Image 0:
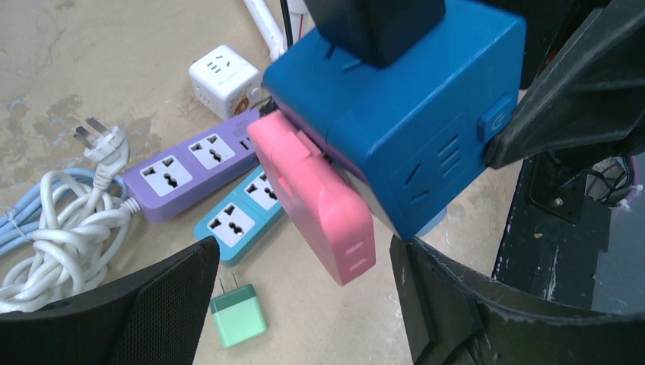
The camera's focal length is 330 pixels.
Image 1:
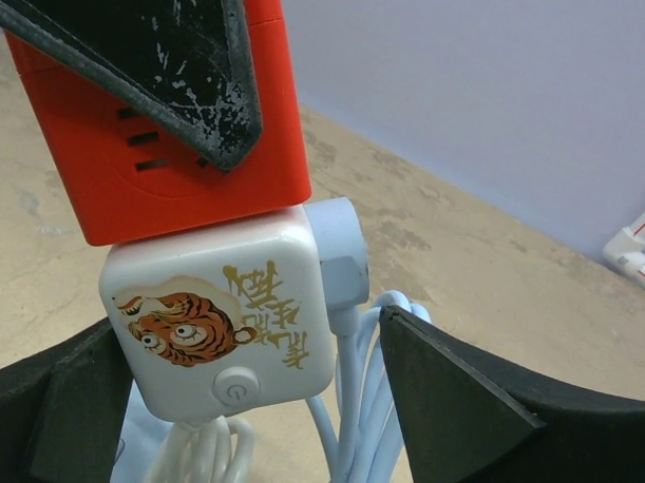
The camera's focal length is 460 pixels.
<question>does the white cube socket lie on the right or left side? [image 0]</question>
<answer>left</answer>
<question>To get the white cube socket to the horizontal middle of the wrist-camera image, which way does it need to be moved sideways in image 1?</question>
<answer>right</answer>
